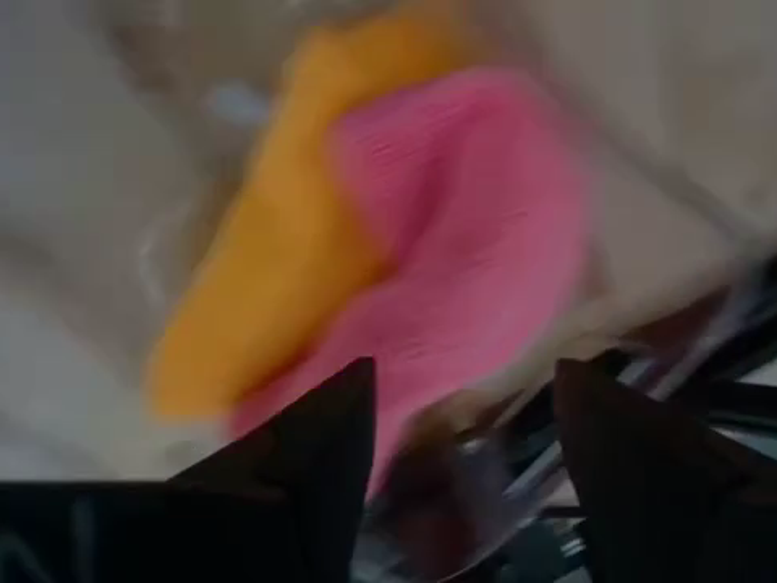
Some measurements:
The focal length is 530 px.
(1) quick check: the yellow towel at pixel (292,258) left or right of the tool tip
Solution: left
(2) how far is the hand from the pink towel at pixel (458,169) at the finger tips
Answer in inches.
Solution: 3.5 inches
(3) Given the gripper's current pointing direction, how far ahead of the fingertips is the yellow towel at pixel (292,258), in inches?
Solution: 2.8 inches
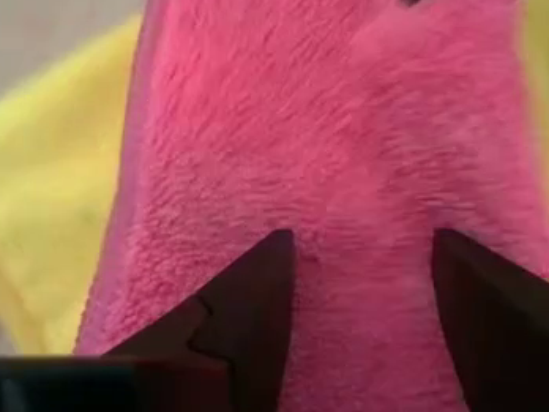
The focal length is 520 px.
(4) how far is the hand from the pink towel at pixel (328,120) at the finger tips
Answer in inches.
Solution: 1.2 inches
